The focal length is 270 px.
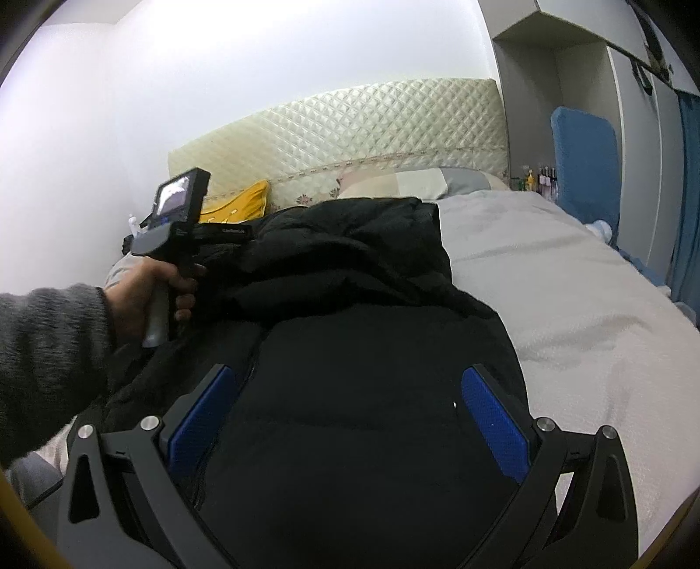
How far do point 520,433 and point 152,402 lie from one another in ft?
1.129

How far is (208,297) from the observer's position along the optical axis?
0.328 meters

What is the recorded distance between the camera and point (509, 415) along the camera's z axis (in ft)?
0.235

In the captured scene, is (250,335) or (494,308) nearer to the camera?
(250,335)

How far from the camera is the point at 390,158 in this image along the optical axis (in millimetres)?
1072

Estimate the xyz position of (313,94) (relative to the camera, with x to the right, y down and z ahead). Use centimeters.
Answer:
(-15.5, -91.2, 102.3)

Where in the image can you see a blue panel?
(586,171)

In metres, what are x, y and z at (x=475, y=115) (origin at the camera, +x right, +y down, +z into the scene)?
(0.566, -0.758, 0.904)

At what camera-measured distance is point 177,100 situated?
104.4 cm

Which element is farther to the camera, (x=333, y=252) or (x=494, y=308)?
(x=494, y=308)

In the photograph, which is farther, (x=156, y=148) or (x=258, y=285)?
(x=156, y=148)

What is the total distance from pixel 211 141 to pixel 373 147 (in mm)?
838

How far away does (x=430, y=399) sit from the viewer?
0.213 meters

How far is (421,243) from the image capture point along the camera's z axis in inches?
12.45

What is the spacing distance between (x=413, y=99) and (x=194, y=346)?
1.181 metres

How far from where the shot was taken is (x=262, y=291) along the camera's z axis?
32.1 cm

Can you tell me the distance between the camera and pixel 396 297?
33.1cm

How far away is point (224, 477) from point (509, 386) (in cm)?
26.0
